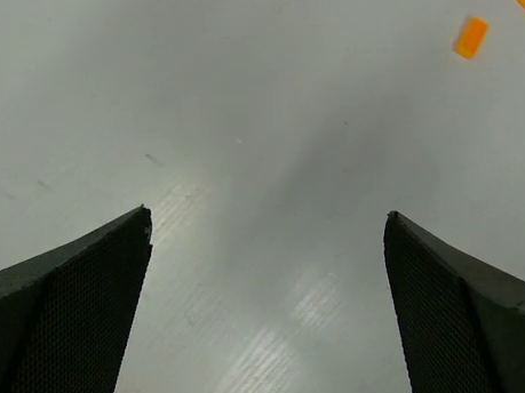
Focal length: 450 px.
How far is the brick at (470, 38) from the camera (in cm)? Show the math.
Actual size ≈ 3.5 cm
Endpoints: (462, 55), (480, 20)
Apparent size = √((480 − 462)² + (55 − 20)²) = 39 px
Depth = focal length × actual size ÷ apparent size = 450 × 3.5 ÷ 39 = 40.4 cm
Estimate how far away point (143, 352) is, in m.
0.35
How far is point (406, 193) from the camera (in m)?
0.38
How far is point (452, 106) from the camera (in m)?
0.39
